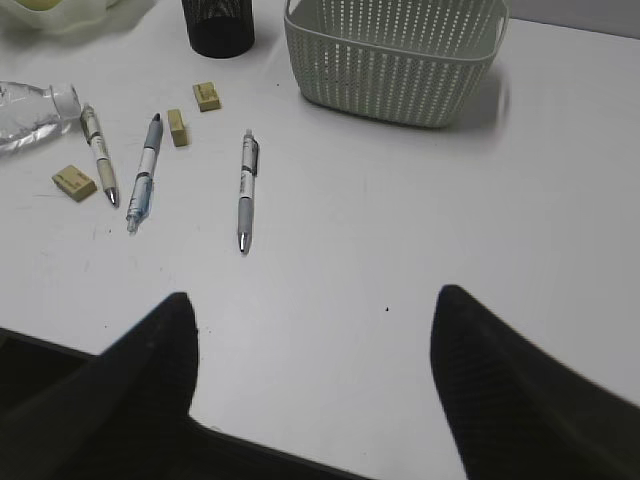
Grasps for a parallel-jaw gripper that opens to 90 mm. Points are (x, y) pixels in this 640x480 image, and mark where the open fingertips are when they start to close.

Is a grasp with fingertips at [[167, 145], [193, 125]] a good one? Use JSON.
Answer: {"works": true}

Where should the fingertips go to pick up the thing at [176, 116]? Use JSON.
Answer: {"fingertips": [[161, 135], [196, 129]]}

